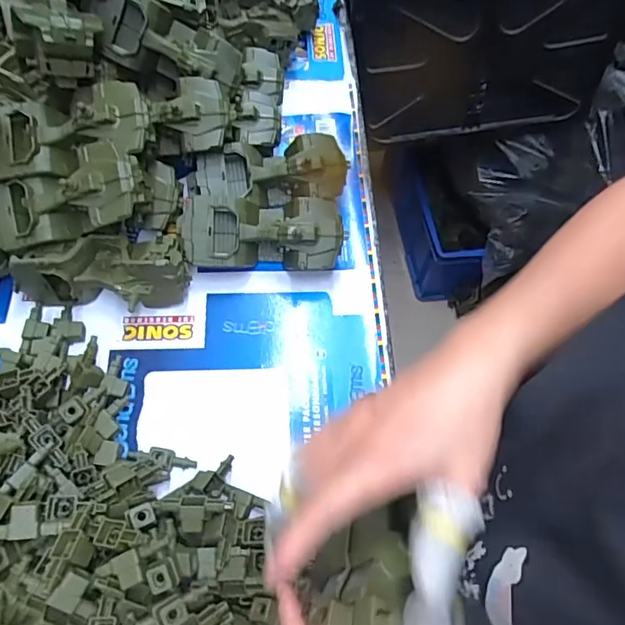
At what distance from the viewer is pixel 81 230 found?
54.5 centimetres

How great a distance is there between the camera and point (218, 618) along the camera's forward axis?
0.383 m

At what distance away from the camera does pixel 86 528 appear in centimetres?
39.0

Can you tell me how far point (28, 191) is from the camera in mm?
517

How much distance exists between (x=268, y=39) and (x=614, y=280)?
0.597 metres

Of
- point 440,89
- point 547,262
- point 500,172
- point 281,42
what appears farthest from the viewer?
point 500,172

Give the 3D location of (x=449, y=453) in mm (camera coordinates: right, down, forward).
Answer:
(63, 65, 233)

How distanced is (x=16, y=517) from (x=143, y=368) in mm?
192

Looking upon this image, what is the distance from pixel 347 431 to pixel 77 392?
352 mm

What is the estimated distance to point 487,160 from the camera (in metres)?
1.070

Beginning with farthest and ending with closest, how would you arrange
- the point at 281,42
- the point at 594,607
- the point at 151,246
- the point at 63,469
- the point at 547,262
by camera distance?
the point at 281,42 > the point at 151,246 > the point at 63,469 > the point at 547,262 > the point at 594,607

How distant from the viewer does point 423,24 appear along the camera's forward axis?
0.817 metres

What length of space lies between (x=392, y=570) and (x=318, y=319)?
13.33 inches

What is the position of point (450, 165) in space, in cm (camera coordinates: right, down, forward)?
(29.3, -31.0, 108.8)

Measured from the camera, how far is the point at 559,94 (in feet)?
3.105

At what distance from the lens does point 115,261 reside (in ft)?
1.776

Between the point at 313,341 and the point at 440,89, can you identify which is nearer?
the point at 313,341

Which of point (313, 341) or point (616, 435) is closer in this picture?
point (616, 435)

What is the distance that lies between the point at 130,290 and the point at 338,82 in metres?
0.447

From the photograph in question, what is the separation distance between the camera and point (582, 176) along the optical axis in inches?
42.55

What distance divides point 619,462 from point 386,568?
0.481ft

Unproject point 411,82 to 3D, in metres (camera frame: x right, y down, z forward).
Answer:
(0.176, -0.408, 0.917)

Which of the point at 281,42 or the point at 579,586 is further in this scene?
the point at 281,42
